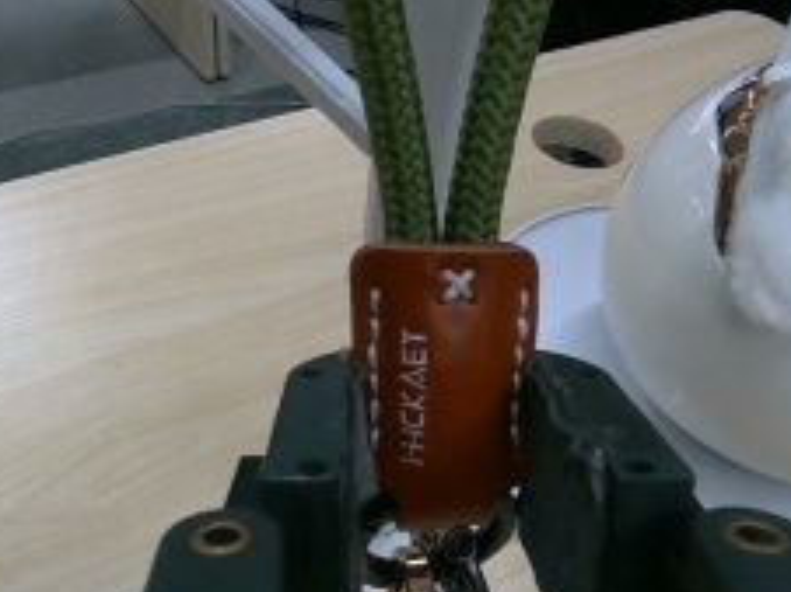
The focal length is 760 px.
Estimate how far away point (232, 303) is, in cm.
28.9
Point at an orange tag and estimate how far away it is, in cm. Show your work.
Location: (439, 296)
Opposite edges: (444, 246), (444, 527)
Size in pixels = 527 - 246 = 281 px
Actual size ≈ 3.4 cm
Depth = focal length * actual size / size in pixels = 760 * 3.4 / 281 = 9.2 cm
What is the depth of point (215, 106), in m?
1.50
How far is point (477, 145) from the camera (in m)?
0.09
